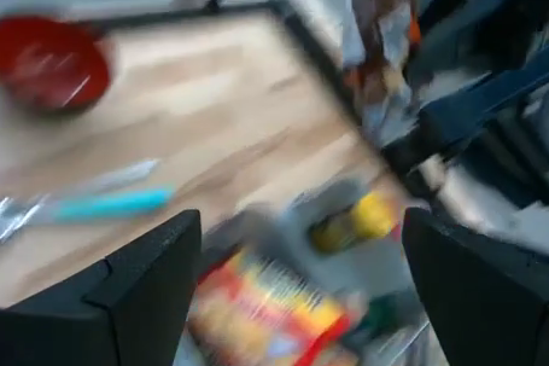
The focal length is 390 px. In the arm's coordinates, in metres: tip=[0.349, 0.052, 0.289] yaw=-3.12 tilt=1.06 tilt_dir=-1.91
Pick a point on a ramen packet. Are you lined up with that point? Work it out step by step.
Ramen packet: pixel (267, 321)
Going straight down, the gripper lands at: (85, 355)
Offset right in the image ≈ 0.128 m
Offset up in the image ≈ 0.028 m
Image right, in the arm's axes = (cos(yaw), sin(yaw)) = (cos(-3.12), sin(-3.12)) = (-1.000, -0.022)
Image up, in the arm's axes = (-sin(yaw), cos(yaw)) = (0.022, -1.000)
Move = offset right * image right + offset up * image up = 0.128 * (-1.000, -0.022) + 0.028 * (0.022, -1.000) = (-0.127, -0.031) m
New position = tip + move = (0.349, 0.052) + (-0.127, -0.031) = (0.222, 0.021) m
Length of the move = sqrt((-0.127)^2 + (-0.031)^2) = 0.131 m
Lined up (within 0.02 m)? 0.131 >= 0.02, so no
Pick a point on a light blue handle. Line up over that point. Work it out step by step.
Light blue handle: pixel (122, 205)
Going straight down, the gripper lands at: (85, 355)
Offset right in the image ≈ 0.000 m
Offset up in the image ≈ 0.134 m
Image right, in the arm's axes = (cos(yaw), sin(yaw)) = (cos(-3.12), sin(-3.12)) = (-1.000, -0.022)
Image up, in the arm's axes = (-sin(yaw), cos(yaw)) = (0.022, -1.000)
Move = offset right * image right + offset up * image up = 0.000 * (-1.000, -0.022) + 0.134 * (0.022, -1.000) = (0.003, -0.134) m
New position = tip + move = (0.349, 0.052) + (0.003, -0.134) = (0.352, -0.082) m
Length of the move = sqrt(0.003^2 + (-0.134)^2) = 0.134 m
Lined up to begin with (within 0.02 m)? 0.134 >= 0.02, so no
